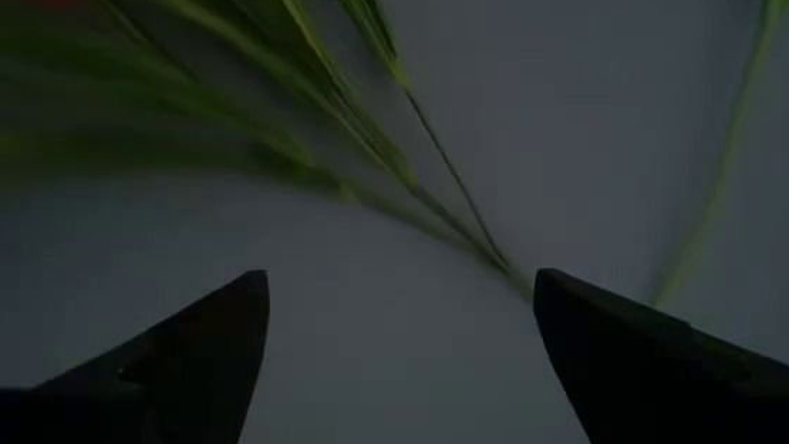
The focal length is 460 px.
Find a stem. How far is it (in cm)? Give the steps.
Position in the image: (694, 239)
Edge pixels: (670, 297), (778, 16)
Size in pixels = √((778 − 670)² + (297 − 16)²) = 301 px
Physical size ≈ 17.7 cm
Distance = focal length × physical size ÷ size in pixels = 460 × 17.7 ÷ 301 = 27.0 cm
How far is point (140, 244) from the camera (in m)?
0.178
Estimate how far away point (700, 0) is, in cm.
23.8
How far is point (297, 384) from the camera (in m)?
0.220
